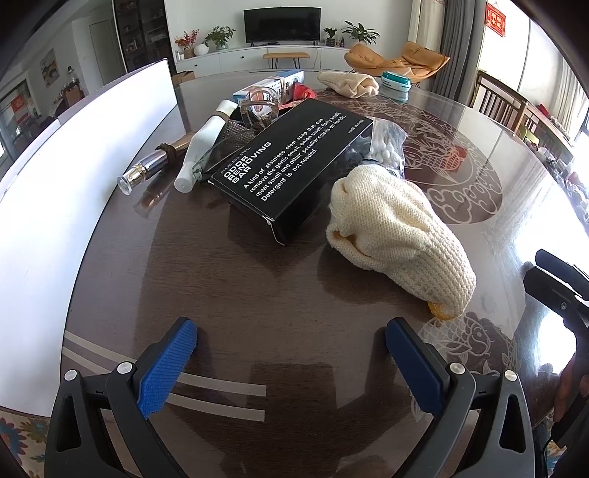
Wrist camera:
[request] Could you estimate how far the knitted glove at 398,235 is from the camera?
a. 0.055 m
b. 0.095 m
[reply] b
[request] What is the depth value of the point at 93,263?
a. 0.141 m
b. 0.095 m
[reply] a
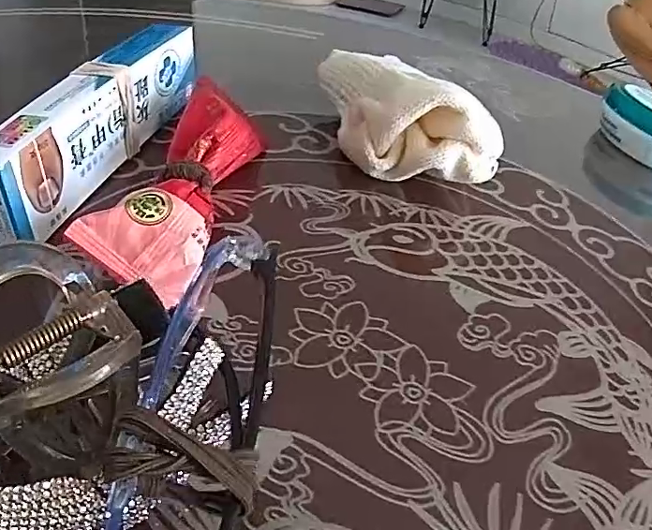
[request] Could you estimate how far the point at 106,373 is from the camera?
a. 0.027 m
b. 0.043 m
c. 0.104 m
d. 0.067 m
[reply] c
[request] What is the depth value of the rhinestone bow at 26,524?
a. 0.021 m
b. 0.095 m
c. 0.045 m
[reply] b
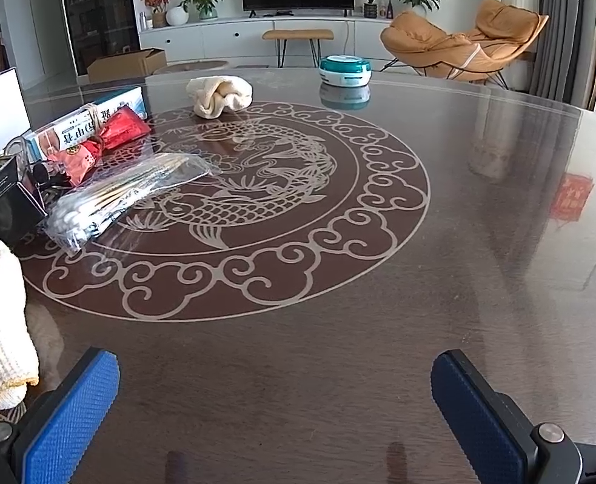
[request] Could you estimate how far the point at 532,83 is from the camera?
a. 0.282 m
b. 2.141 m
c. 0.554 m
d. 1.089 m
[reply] b
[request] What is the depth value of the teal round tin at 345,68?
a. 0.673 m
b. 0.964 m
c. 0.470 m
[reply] c
